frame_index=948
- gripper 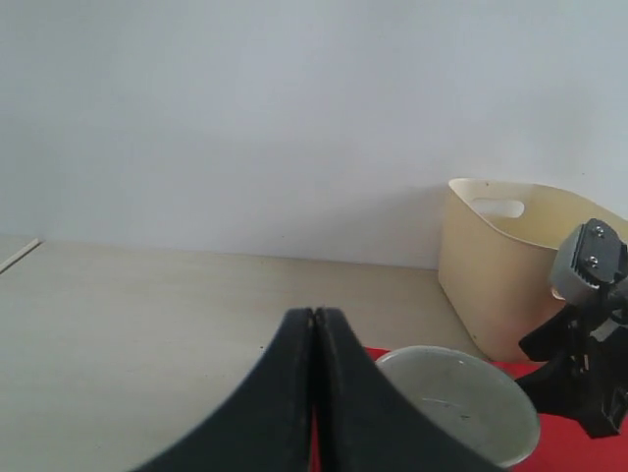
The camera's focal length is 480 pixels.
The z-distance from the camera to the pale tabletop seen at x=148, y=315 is 547 millimeters.
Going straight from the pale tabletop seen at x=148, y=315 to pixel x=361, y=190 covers 322 millimeters.
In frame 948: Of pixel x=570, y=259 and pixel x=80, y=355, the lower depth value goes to pixel x=570, y=259.
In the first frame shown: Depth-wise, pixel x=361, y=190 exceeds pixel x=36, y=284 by 92 millimeters.
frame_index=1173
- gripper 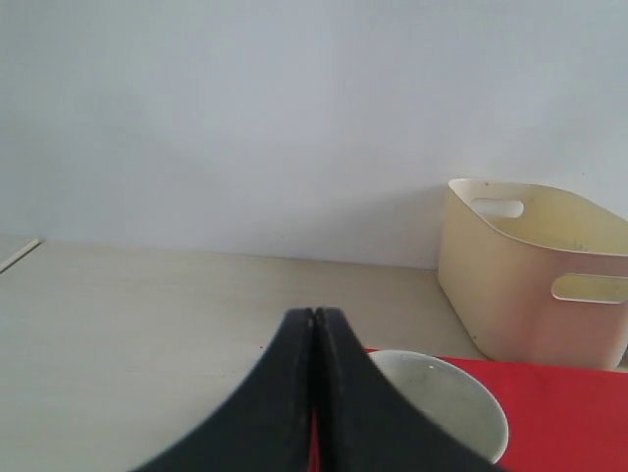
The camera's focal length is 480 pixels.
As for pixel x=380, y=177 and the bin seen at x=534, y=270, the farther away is pixel x=380, y=177.
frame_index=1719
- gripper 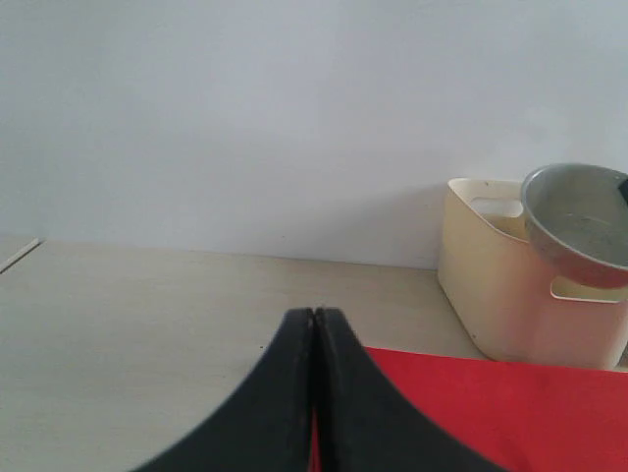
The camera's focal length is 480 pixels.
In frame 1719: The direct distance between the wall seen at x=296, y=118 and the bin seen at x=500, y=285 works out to 326 millimeters.
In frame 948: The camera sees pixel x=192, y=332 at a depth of 523 millimeters.
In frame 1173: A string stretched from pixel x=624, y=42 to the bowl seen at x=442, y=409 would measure 514 millimeters.
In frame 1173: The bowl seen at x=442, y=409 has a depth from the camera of 374 millimeters.
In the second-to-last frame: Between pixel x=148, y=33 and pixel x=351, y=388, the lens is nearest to pixel x=351, y=388.
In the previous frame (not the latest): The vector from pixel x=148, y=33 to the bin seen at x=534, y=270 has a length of 516 millimeters.
